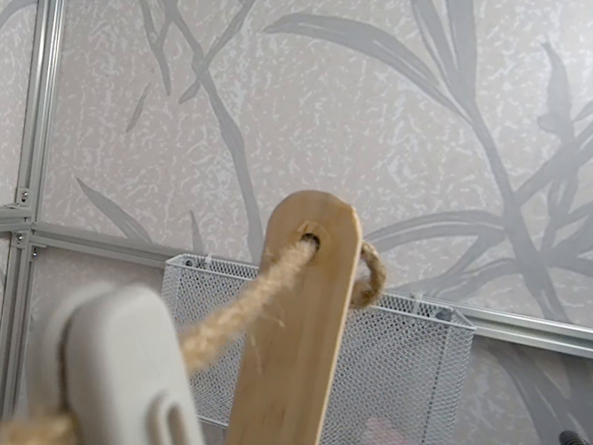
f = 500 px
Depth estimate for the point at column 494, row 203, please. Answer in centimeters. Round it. Around 72 cm
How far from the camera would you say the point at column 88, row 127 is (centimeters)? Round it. Around 72 cm
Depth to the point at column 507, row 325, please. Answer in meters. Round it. Around 0.71 m
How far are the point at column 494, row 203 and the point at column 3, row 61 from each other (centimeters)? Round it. Around 67 cm
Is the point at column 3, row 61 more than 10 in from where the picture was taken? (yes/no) Yes
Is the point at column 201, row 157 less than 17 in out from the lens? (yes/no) No
